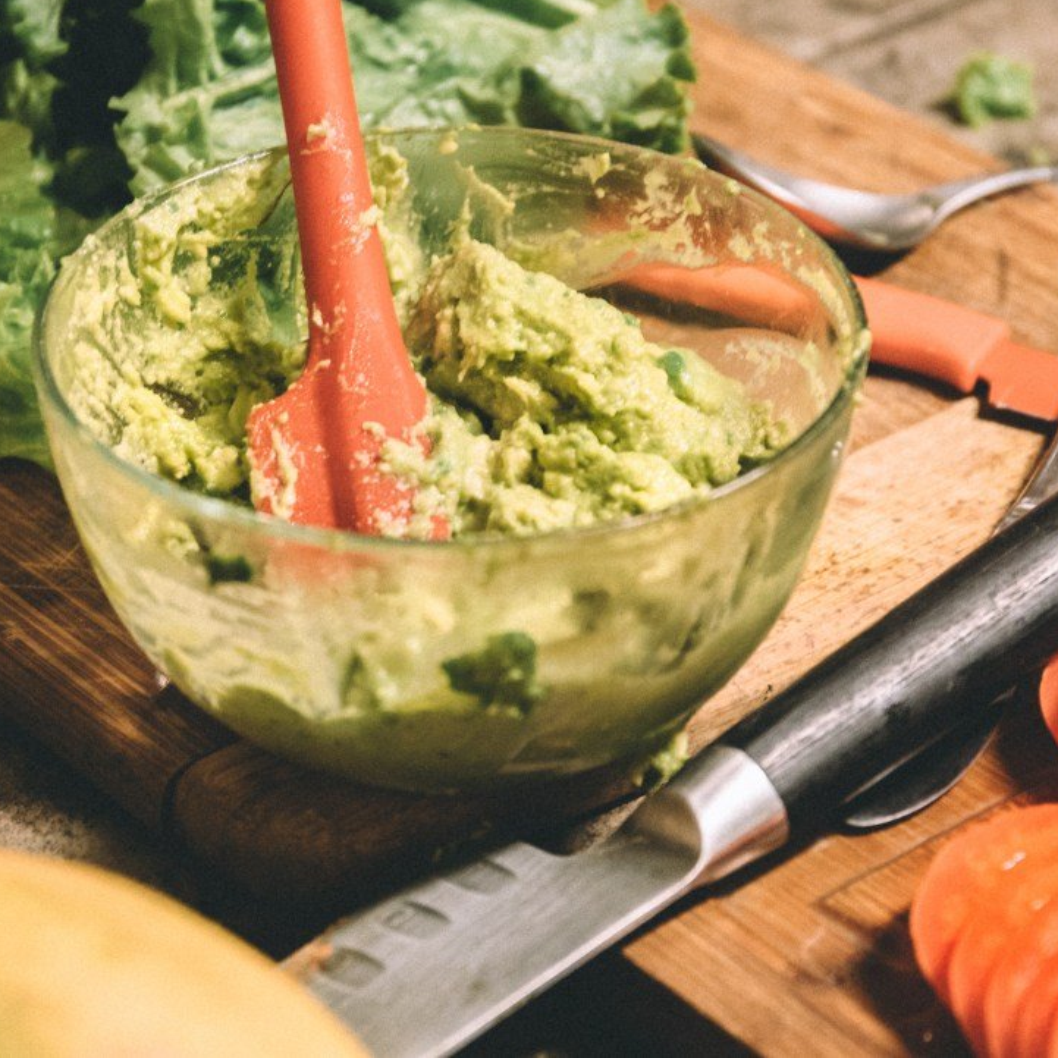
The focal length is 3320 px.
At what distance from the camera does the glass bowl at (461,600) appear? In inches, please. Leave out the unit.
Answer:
27.2
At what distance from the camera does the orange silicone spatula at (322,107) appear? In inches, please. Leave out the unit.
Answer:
29.8
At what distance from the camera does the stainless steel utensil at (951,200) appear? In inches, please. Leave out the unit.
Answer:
37.6
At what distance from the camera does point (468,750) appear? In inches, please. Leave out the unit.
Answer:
28.2
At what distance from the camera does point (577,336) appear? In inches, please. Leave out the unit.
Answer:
30.2
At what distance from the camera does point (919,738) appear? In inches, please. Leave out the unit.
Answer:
29.1
